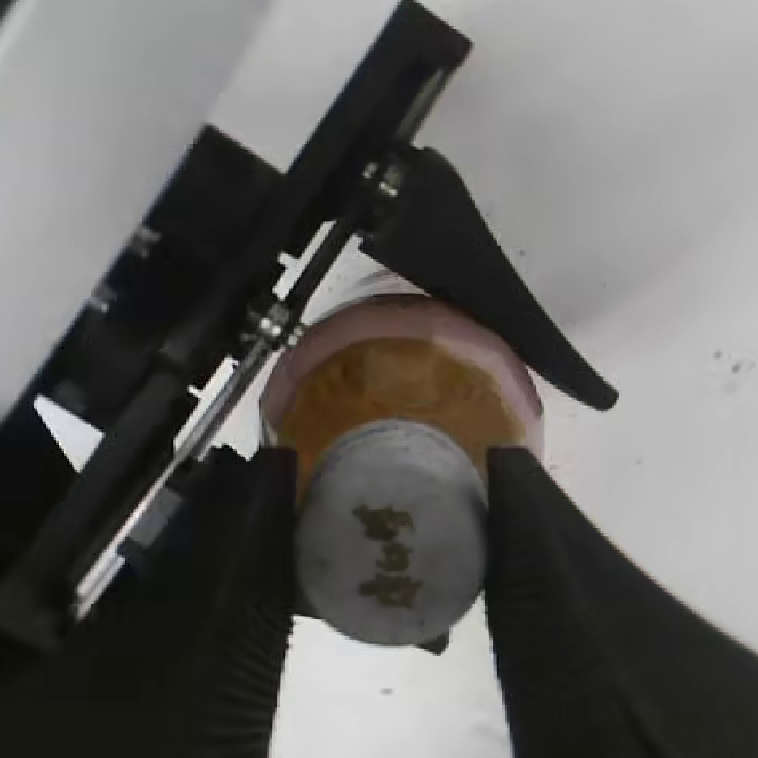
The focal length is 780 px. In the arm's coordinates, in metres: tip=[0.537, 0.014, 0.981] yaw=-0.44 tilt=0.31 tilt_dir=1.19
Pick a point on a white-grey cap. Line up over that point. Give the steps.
White-grey cap: pixel (390, 533)
Where the gripper would land: (394, 510)
Error right in the image: about 0.000 m
Error up in the image: about 0.001 m
Image right, in the arm's axes = (cos(yaw), sin(yaw)) = (cos(-0.44), sin(-0.44)) = (0.905, -0.426)
Image up, in the arm's axes = (-sin(yaw), cos(yaw)) = (0.426, 0.905)
Move = error right * image right + error up * image up = 0.000 * (0.905, -0.426) + 0.001 * (0.426, 0.905) = (0.000, 0.001) m
Target = tip + move = (0.537, 0.014) + (0.000, 0.001) = (0.537, 0.015) m
Length of the move = sqrt(0.000^2 + 0.001^2) = 0.001 m
Lined up already (within 0.02 m)? 0.001 < 0.02, so yes
